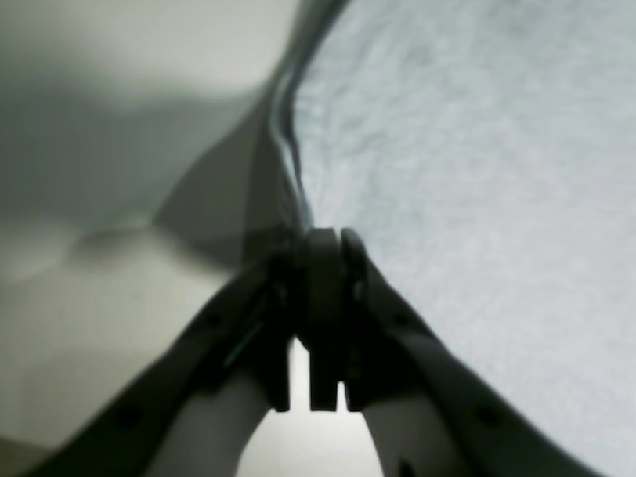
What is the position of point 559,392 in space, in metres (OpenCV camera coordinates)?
(0.121, 0.077, 0.210)

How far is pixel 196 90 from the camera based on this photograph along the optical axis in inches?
5.62

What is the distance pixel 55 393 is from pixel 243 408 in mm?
86

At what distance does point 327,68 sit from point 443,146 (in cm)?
5.4

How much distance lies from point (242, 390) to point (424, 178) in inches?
4.48

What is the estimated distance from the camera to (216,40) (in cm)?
14.4

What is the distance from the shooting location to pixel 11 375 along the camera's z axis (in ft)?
0.415

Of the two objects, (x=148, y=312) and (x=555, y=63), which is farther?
(x=555, y=63)

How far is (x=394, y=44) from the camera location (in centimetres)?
15.5

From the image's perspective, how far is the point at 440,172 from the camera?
169 mm

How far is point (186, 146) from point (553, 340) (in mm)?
187

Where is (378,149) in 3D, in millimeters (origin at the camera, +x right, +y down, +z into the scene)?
(22, -32, 156)

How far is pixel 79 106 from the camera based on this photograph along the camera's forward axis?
0.424ft

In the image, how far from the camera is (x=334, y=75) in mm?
150

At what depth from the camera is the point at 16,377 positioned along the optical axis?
12.7cm

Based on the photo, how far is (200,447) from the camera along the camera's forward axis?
6.8 cm

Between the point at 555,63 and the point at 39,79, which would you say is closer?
the point at 39,79

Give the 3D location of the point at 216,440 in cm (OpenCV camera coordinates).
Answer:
(-1.8, 3.6, 7.3)

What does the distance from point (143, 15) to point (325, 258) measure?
0.099m

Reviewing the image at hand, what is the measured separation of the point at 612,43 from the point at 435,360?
0.767 feet

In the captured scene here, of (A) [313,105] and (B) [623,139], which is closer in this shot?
(A) [313,105]
